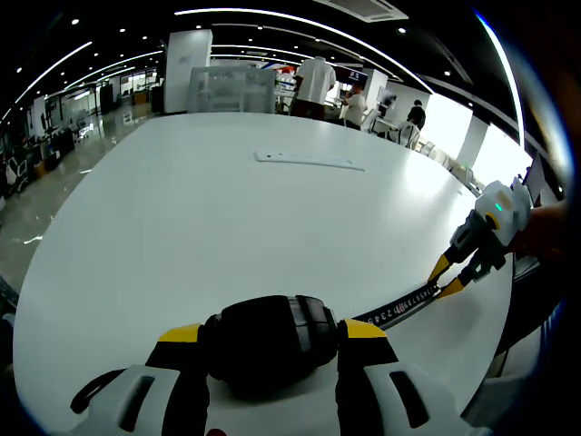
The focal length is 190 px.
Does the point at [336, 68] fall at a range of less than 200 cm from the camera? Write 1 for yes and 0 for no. 0
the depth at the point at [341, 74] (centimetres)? 288.0 cm
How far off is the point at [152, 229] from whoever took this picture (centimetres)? 21.2 cm
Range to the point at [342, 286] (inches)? 7.9 in
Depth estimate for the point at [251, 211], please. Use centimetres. 26.8 cm
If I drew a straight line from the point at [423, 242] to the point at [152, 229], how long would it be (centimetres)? 44.4 cm
